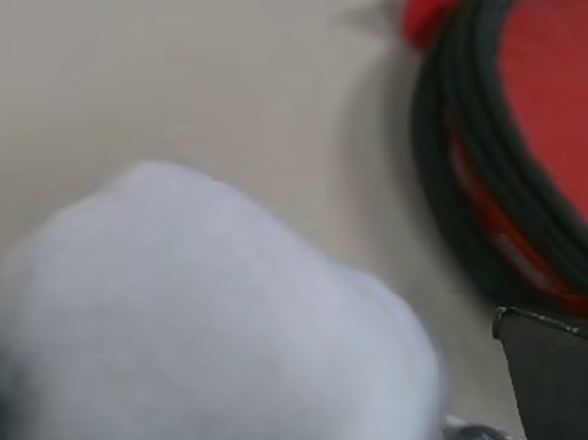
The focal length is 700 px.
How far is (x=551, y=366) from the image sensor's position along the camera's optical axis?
0.092 meters

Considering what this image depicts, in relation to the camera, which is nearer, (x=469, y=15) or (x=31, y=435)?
(x=31, y=435)

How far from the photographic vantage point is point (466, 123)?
0.152m

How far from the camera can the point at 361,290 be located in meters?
0.089

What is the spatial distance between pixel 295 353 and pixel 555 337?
0.119 feet

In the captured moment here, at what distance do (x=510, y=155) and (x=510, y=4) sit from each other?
0.190 feet

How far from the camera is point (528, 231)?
138 millimetres

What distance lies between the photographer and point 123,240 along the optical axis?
8.0 cm

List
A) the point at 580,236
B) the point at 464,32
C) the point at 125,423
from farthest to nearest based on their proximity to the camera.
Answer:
1. the point at 464,32
2. the point at 580,236
3. the point at 125,423

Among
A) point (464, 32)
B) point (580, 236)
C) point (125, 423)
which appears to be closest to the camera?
point (125, 423)

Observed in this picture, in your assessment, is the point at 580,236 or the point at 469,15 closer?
the point at 580,236

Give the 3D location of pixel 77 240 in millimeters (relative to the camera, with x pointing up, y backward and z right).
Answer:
(-2, -81, -26)

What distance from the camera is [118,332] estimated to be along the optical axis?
0.241 ft

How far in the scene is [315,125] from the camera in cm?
16.6

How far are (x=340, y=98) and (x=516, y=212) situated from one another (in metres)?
0.054

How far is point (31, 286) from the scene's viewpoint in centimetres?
7.8

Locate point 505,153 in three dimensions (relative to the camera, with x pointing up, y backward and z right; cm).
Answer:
(1.3, -14.4, 4.1)

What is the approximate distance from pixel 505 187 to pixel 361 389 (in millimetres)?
74

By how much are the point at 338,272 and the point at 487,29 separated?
101 mm

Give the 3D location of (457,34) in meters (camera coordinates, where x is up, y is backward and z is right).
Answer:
(0.043, -0.169, 0.037)

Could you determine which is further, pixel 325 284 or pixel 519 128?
pixel 519 128

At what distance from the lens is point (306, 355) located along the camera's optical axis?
0.254 ft

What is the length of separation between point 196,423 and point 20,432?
0.065 feet
